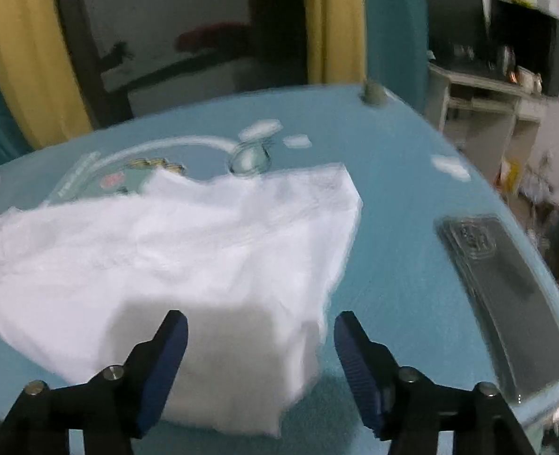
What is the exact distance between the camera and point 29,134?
0.55 m

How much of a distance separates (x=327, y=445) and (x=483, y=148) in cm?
151.3

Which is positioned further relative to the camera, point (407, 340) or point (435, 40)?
point (435, 40)

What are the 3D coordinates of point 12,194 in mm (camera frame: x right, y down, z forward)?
(-529, -77, 392)

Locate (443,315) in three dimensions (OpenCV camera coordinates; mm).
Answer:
(114, 58, 169)

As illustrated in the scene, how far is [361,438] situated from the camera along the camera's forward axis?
12.1cm

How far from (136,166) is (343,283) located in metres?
0.33

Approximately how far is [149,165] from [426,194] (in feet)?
1.13

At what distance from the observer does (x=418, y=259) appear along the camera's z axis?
0.676 feet

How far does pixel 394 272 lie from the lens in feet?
0.66

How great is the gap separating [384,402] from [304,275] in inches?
4.79

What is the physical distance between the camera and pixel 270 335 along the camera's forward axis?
15.7 centimetres

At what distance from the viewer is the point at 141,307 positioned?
0.535ft

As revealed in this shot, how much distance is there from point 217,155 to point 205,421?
0.990 feet

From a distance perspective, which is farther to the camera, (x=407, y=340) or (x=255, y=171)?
(x=255, y=171)

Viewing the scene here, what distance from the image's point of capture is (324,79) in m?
0.78

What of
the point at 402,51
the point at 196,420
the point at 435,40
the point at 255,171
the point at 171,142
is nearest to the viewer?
the point at 196,420

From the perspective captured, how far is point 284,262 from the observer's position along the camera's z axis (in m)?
0.19

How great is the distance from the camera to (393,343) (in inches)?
6.35

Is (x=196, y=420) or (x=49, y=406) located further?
(x=196, y=420)

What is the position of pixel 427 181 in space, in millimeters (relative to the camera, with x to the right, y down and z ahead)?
(157, -50, 276)

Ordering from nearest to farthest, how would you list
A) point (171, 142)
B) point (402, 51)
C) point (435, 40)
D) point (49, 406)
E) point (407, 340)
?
point (49, 406) < point (407, 340) < point (171, 142) < point (402, 51) < point (435, 40)

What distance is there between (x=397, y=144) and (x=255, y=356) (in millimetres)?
304
